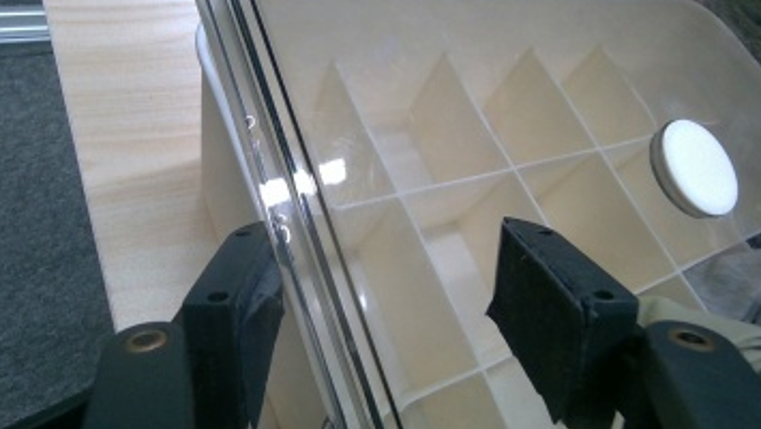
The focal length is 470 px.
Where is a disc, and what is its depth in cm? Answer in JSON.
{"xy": [695, 166], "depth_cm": 15.7}
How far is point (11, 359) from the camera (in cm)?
68.2
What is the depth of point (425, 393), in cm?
13.5
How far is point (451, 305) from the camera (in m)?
0.151
